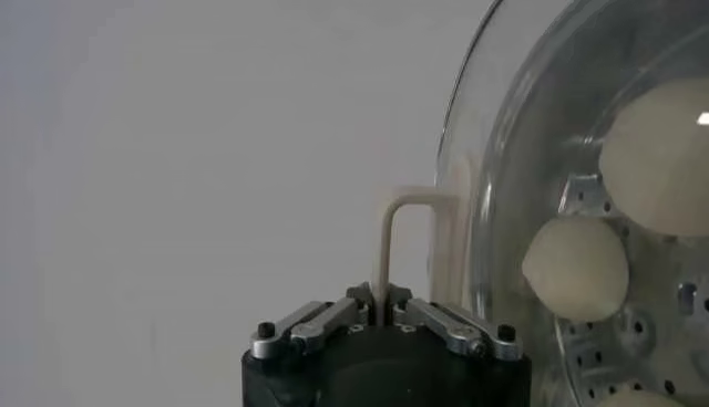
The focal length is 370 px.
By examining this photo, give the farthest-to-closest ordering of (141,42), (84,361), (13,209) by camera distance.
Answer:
1. (84,361)
2. (13,209)
3. (141,42)

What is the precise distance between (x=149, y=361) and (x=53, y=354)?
0.454ft

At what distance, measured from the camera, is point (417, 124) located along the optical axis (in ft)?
1.529

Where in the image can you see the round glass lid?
(499, 167)

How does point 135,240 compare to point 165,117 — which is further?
point 135,240

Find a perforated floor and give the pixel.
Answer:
[620, 346]

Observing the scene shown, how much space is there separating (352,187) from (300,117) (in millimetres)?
112

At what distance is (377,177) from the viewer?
48.4 cm

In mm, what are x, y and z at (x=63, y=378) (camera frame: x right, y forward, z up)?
(-449, 553, -266)

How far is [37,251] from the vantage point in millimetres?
506

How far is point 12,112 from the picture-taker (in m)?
0.448

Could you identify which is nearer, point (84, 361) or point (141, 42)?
point (141, 42)

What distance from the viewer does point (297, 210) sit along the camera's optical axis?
487mm

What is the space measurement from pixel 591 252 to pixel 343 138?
0.302m

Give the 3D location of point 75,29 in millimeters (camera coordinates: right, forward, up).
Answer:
(-335, 430, 210)

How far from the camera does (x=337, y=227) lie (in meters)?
0.501

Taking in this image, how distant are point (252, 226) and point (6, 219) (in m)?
0.331

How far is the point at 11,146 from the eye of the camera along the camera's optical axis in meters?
0.459

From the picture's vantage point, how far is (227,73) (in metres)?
0.431
